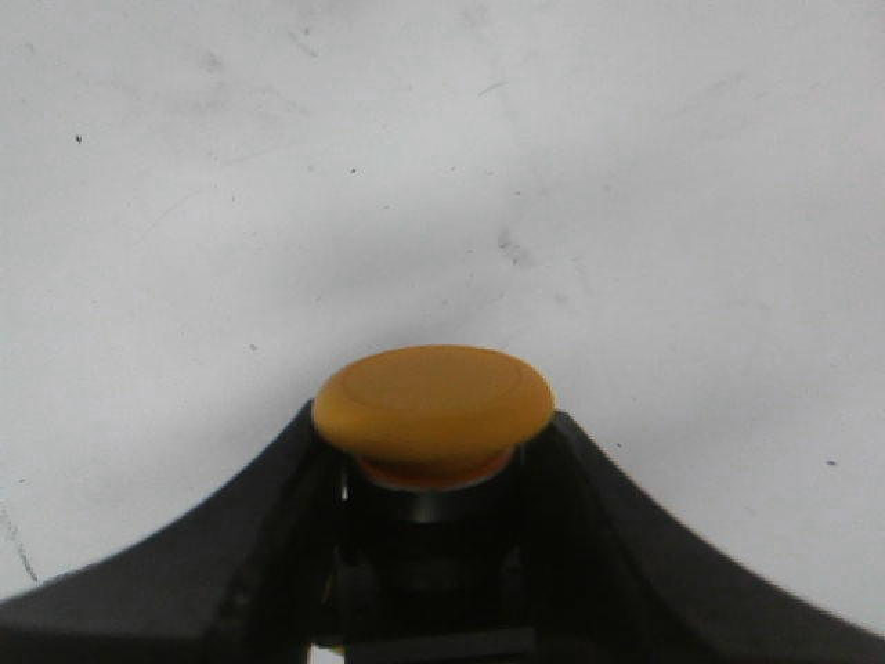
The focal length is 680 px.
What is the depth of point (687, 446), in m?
0.234
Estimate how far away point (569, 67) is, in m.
0.229
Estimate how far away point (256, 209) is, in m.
0.223
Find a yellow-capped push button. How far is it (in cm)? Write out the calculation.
Position in the image: (429, 415)
Edge pixels: (313, 416), (551, 416)
Apparent size = 551 - 313 = 238 px
True size: about 3.8 cm
Distance from the camera = focal length * true size / apparent size = 680 * 3.8 / 238 = 10.9 cm
